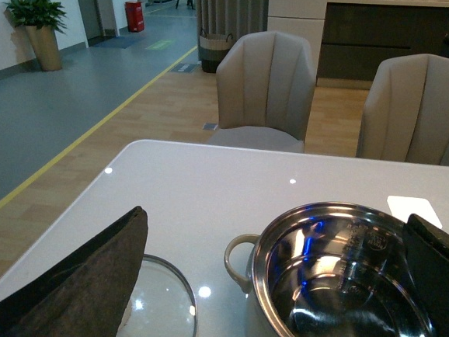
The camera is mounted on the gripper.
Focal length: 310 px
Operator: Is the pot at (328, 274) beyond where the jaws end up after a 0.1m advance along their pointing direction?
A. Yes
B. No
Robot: A. Yes
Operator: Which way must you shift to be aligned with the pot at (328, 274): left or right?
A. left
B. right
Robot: B. right
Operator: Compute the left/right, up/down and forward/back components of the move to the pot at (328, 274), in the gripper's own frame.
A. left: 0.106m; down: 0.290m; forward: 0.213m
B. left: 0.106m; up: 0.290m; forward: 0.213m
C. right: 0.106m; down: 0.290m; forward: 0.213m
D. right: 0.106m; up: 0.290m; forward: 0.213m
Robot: C. right: 0.106m; down: 0.290m; forward: 0.213m
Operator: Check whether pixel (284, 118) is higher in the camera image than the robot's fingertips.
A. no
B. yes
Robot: B. yes
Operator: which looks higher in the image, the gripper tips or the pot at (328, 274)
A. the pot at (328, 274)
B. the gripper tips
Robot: B. the gripper tips
